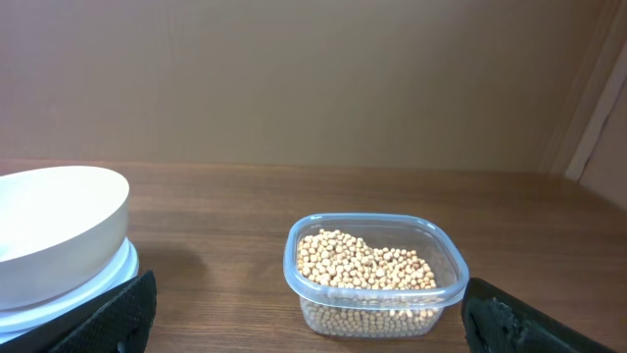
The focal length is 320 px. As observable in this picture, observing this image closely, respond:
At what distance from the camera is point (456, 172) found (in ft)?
2.098

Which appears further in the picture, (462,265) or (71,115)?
(71,115)

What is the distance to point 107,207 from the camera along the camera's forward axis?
0.351 metres

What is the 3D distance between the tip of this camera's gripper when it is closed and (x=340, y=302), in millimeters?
164

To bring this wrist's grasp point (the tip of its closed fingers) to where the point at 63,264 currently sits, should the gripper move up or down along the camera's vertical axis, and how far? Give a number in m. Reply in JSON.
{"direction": "down", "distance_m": 0.035}

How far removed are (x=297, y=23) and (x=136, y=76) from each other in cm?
30.0

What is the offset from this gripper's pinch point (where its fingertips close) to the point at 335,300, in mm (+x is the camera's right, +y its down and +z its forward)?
(20, 61, 150)

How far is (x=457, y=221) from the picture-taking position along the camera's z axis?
47.8 cm

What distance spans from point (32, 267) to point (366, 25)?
0.530 meters

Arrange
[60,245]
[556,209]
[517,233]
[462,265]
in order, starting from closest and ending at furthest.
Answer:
[60,245] < [462,265] < [517,233] < [556,209]

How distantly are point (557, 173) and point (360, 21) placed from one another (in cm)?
51.6

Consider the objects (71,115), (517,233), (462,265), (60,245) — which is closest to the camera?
(60,245)

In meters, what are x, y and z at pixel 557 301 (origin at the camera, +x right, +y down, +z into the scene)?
(0.268, 0.136, 0.340)

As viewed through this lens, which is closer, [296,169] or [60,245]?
[60,245]

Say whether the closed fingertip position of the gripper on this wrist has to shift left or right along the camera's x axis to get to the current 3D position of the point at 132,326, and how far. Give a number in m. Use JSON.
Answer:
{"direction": "left", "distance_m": 0.046}

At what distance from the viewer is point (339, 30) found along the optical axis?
533 mm

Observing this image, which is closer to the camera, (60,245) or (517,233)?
(60,245)

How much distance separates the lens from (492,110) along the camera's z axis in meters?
0.595

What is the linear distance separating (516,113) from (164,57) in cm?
65.3

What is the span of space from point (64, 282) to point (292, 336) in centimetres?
19.8

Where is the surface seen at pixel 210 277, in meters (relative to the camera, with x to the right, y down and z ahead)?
(-0.112, 0.113, 0.356)

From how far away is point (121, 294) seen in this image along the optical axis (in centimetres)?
7.8

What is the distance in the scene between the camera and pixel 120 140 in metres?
0.612

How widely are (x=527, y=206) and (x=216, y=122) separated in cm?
56.7

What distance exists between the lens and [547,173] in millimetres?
653

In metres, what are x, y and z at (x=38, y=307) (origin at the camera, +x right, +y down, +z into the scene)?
(-0.222, 0.107, 0.257)

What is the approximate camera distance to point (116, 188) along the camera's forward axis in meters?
0.337
